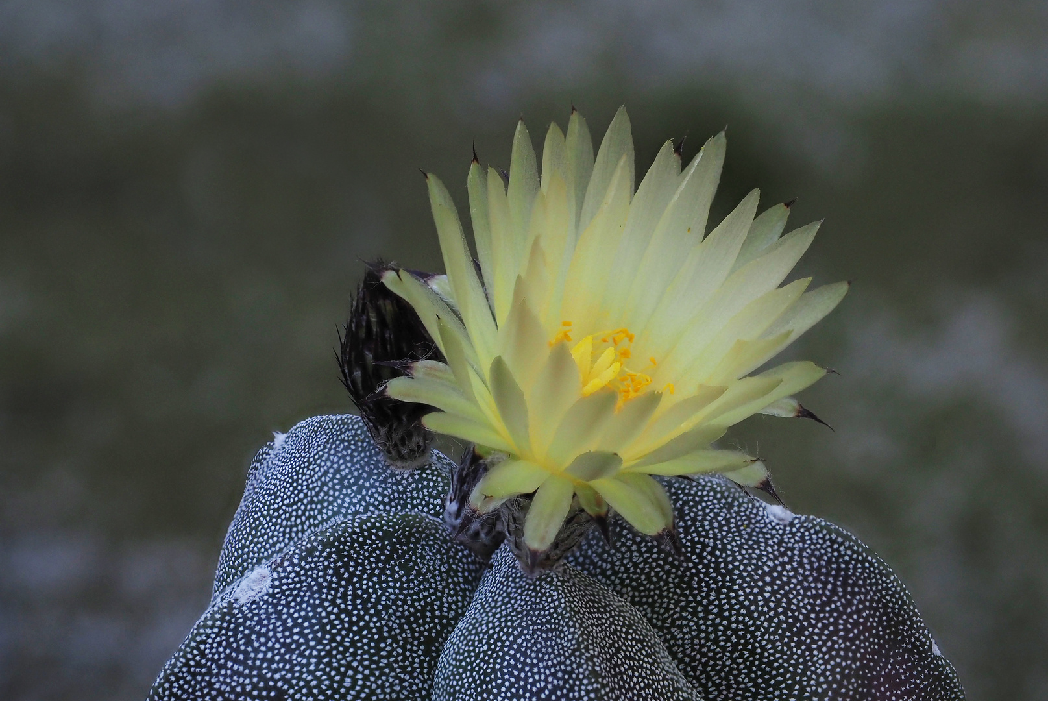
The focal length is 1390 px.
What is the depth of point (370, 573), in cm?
17.7
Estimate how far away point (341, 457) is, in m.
0.20
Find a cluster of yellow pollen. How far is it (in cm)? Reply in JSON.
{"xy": [607, 363], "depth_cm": 16.3}
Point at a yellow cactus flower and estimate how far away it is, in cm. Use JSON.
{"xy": [607, 326], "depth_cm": 16.7}
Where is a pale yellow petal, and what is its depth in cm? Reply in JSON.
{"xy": [676, 232], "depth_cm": 16.2}
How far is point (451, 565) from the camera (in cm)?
18.5
